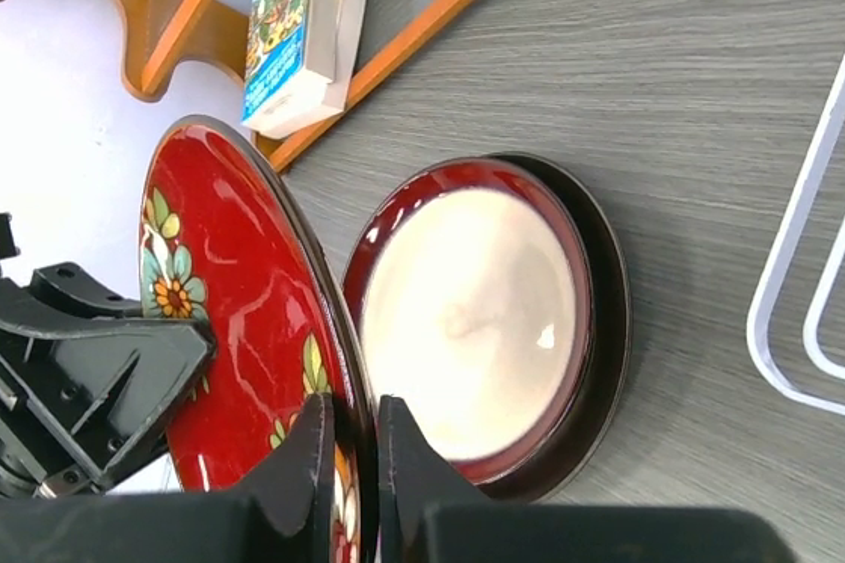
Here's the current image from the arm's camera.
what depth is the dark-rimmed plate seen at x=607, y=355 at
Reply in plain English.
Relative to the camera, the dark-rimmed plate seen at x=607, y=355 sits at a depth of 288 millimeters.
Left/right offset of the dark-rimmed plate seen at x=607, y=355 with respect to the end effector? Reply in plain English.
Lining my fingers up with the dark-rimmed plate seen at x=607, y=355 takes a sideways move of 116 millimeters right.
